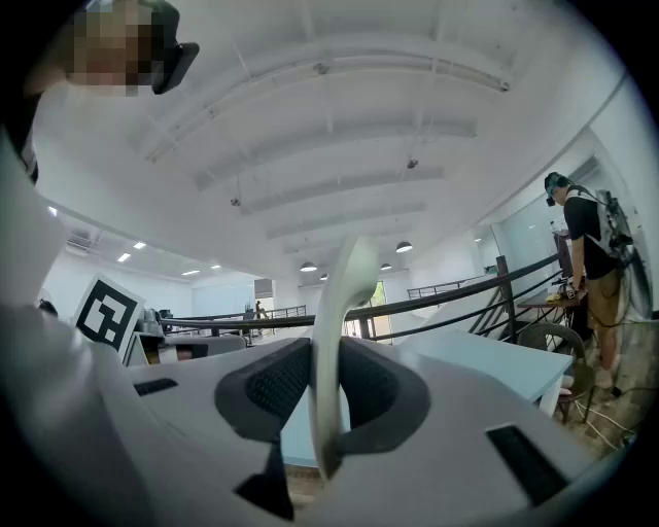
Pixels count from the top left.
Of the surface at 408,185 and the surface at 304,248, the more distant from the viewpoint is the surface at 304,248.
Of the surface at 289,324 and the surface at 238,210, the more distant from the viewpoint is the surface at 238,210.
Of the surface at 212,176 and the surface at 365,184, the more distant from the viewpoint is the surface at 365,184.
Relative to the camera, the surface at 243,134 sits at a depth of 1.94 meters.
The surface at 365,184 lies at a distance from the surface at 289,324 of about 3.59 meters.
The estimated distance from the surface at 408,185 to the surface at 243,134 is 3.94 meters.
